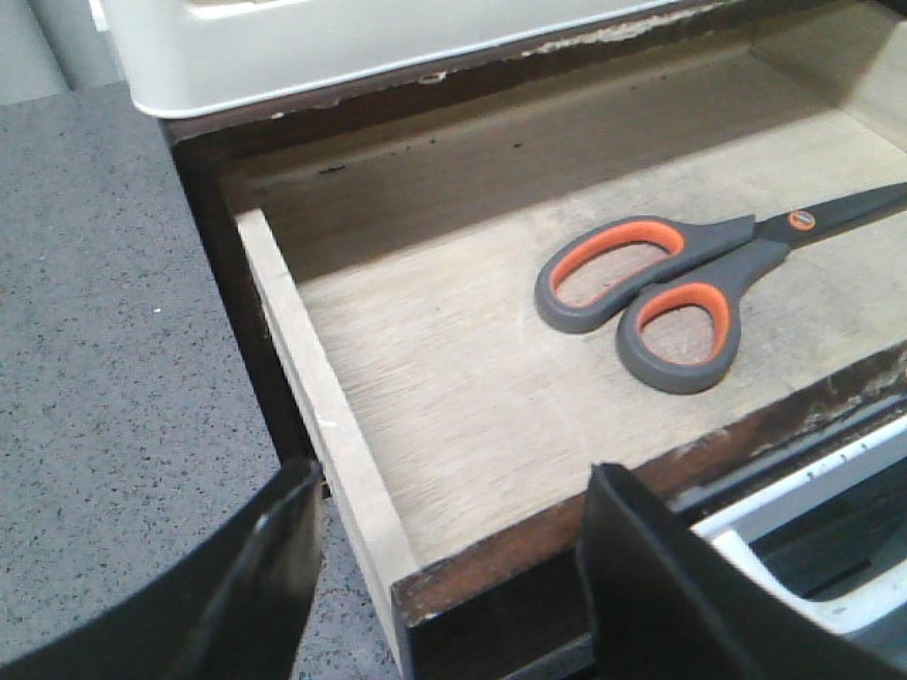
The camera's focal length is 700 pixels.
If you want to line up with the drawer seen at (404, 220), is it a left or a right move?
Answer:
left
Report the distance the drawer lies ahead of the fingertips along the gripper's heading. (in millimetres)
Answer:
204
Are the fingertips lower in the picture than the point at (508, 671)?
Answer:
no
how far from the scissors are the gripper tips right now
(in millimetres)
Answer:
206
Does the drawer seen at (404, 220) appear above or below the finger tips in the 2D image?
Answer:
above
